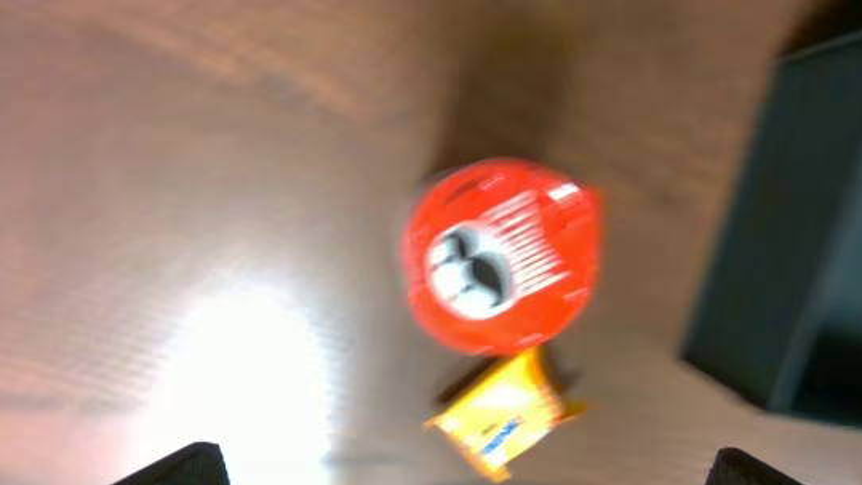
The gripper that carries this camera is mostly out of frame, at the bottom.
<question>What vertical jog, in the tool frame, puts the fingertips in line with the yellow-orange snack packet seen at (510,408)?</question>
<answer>11.0 cm down</answer>
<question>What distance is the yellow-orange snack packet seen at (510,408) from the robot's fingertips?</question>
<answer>roughly 19.1 cm</answer>
